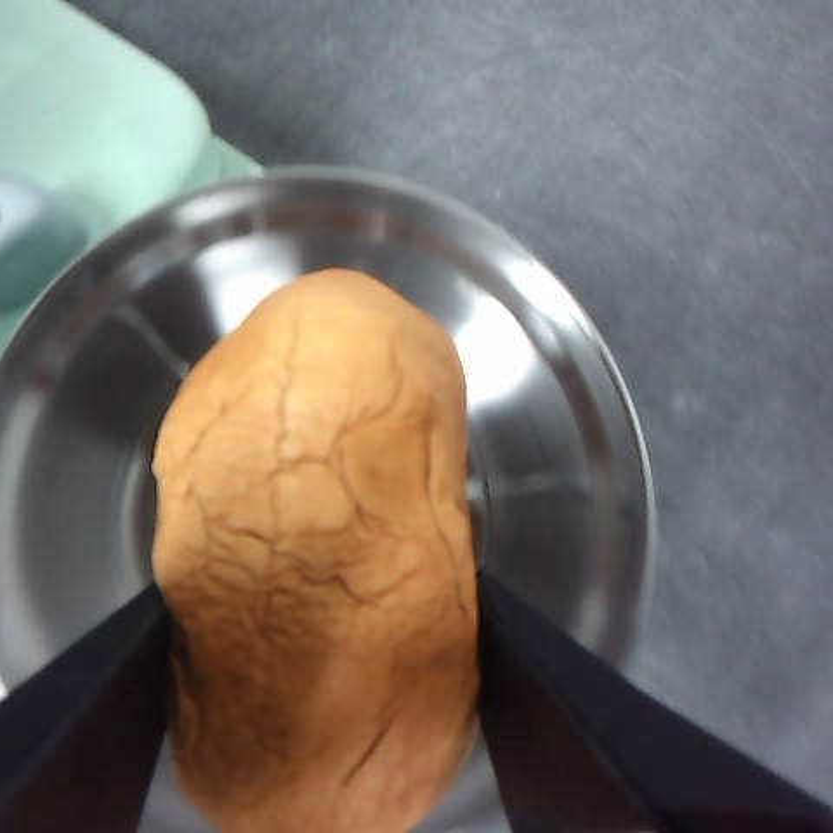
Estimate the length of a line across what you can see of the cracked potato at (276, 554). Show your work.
Physical span ≈ 4.5 cm
Opposite edges: (153, 560), (471, 546)
Span in pixels = √((471 - 153)² + (560 - 546)²) = 318 px
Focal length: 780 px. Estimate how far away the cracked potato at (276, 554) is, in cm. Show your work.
Depth = focal length × physical span / span in pixels = 780 × 4.5 / 318 = 11.0 cm
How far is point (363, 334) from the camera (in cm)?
11.2
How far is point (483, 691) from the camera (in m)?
0.107
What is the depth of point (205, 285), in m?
0.196
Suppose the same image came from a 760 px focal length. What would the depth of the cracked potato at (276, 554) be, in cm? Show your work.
Depth = focal length × physical span / span in pixels = 760 × 4.5 / 318 = 10.8 cm
